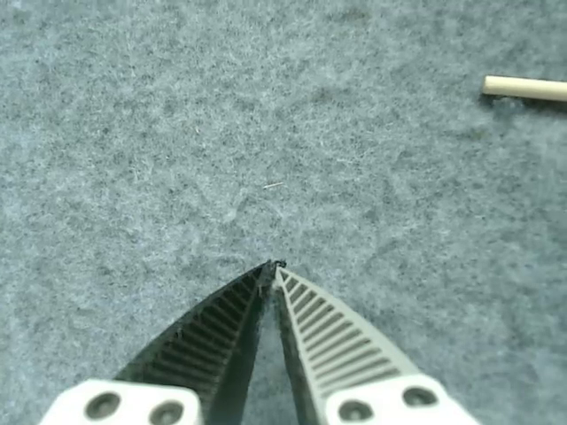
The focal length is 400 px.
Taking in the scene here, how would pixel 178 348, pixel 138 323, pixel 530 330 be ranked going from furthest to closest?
pixel 138 323
pixel 530 330
pixel 178 348

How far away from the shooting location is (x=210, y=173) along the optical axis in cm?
14.6

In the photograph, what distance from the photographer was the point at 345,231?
0.136m

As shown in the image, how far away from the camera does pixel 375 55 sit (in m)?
0.141

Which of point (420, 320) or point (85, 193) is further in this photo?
point (85, 193)

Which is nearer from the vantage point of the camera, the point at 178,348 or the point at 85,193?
the point at 178,348

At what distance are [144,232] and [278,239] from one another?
50 millimetres

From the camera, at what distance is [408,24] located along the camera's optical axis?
0.458 ft

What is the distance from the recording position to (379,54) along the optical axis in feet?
0.461

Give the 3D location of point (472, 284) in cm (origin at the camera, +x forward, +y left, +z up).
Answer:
(12.8, -6.0, -2.3)

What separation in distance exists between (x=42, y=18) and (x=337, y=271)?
15.9 centimetres

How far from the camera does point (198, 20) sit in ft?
0.504

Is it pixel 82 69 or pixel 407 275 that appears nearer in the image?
pixel 407 275

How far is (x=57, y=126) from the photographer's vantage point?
0.523ft

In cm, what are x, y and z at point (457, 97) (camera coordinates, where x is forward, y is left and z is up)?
(13.5, -5.8, 3.8)

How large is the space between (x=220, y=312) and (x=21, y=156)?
11.5cm

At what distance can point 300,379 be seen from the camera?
90mm

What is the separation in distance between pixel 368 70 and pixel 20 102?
139mm

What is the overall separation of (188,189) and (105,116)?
4.6 cm

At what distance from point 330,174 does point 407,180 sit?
0.026 meters

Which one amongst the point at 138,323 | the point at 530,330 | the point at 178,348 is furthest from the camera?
the point at 138,323

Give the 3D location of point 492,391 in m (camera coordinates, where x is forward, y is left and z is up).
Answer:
(0.123, -0.064, -0.055)

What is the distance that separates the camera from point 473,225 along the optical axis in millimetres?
130
